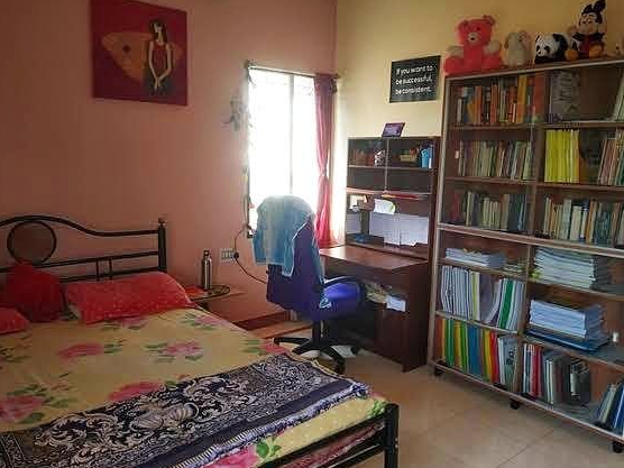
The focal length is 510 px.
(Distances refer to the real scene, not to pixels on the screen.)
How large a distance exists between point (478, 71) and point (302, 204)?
1.37m

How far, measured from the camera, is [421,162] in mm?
3683

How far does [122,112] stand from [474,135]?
92.5 inches

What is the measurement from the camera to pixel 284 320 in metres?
4.51

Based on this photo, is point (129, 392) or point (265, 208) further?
point (265, 208)

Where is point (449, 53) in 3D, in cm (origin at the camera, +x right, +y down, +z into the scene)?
(95, -125, 350)

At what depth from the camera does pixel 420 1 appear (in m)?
3.80

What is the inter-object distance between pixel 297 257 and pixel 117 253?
1241mm

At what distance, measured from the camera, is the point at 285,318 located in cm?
452

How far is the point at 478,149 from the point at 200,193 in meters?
2.00

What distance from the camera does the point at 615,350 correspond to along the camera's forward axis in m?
2.79

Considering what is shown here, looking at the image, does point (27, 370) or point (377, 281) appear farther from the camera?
point (377, 281)

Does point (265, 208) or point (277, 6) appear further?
point (277, 6)

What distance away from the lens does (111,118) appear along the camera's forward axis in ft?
10.9

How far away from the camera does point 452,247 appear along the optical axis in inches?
139

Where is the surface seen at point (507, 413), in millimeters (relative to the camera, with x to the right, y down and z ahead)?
(1177, 1079, 3042)

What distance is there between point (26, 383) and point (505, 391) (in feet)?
8.51

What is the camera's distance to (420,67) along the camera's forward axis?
3.82 meters

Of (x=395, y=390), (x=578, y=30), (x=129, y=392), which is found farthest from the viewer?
(x=395, y=390)

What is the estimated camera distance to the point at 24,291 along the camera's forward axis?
9.32 feet

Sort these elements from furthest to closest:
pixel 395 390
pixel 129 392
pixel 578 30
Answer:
pixel 395 390 → pixel 578 30 → pixel 129 392

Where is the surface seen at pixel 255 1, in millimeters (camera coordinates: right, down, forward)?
(-436, -1788, 3904)

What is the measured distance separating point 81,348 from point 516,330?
95.8 inches
